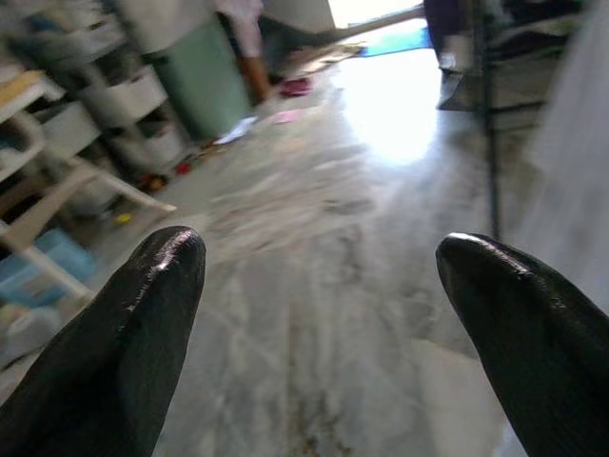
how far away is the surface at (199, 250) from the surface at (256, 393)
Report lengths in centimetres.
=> Approx. 93.0 centimetres
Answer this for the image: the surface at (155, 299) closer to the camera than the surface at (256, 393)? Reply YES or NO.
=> YES
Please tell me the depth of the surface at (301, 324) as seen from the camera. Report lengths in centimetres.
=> Approx. 104.2 centimetres
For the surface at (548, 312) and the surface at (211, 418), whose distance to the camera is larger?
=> The surface at (211, 418)
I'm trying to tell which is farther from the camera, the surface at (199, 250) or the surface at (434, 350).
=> The surface at (434, 350)
